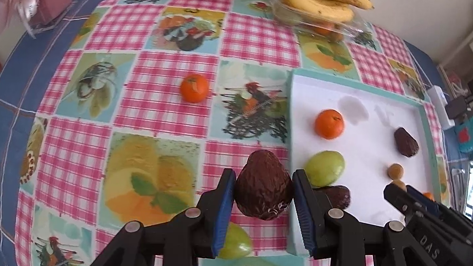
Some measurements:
1. With y measured upward from the image's bottom edge, is the y of the dark brown scaly fruit at column 338, row 194 less than the y of the small orange at column 329, row 125?
Yes
2. Which horizontal direction in the image must a gripper holding the dark brown scaly fruit at column 338, row 194 go to deliver it to the wrinkled dark fruit at column 262, row 187, left or right?
Left
3. Always grabbing the leftmost remaining item in view, which of the dark brown scaly fruit at column 338, row 194 or the wrinkled dark fruit at column 262, row 187 gets picked second?
The dark brown scaly fruit
